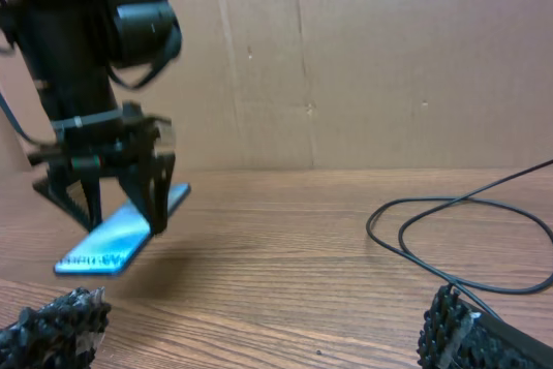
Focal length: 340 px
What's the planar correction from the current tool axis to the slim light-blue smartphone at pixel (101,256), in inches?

left: 5.9 in, down: 4.5 in

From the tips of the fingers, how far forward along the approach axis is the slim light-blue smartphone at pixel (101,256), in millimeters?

around 174 mm

